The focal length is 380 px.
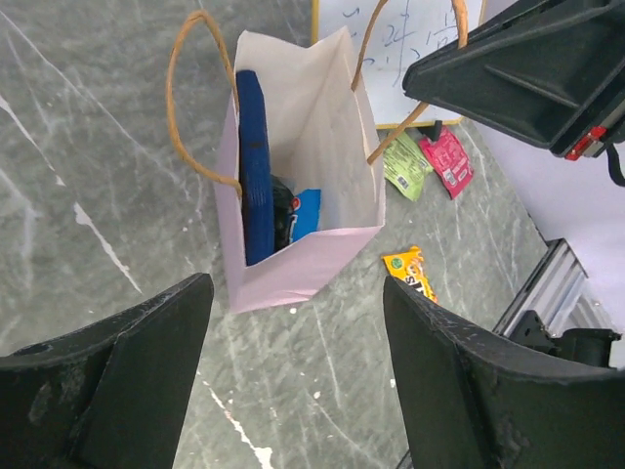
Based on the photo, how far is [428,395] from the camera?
0.11m

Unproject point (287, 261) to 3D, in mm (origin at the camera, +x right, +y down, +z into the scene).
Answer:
(-15, 16, 247)

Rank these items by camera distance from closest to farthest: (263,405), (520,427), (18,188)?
(520,427)
(18,188)
(263,405)

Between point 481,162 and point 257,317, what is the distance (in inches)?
18.88

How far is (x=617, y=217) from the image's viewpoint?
2.100 feet

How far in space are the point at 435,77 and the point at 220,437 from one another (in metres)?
0.35

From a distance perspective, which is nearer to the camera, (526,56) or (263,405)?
(526,56)

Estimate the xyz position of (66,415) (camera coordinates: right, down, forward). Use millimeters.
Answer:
(-43, 31, 66)

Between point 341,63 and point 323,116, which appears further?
point 323,116

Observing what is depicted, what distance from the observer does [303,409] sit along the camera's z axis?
0.41m

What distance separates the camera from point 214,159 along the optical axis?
0.42m

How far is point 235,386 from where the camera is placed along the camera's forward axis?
37.8 cm

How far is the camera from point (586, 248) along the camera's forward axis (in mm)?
705

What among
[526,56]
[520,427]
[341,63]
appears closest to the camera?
[520,427]

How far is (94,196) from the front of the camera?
0.35m

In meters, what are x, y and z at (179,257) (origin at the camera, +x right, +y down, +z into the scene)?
(-0.131, 0.020, 0.379)

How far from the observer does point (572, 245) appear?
2.358 ft

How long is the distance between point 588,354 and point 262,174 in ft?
1.51

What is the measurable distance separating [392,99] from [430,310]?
451mm

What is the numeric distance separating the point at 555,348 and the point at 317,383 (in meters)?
0.34

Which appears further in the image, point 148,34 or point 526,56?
point 148,34

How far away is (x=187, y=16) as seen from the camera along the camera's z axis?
442mm

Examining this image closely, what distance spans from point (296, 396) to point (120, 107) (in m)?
0.35
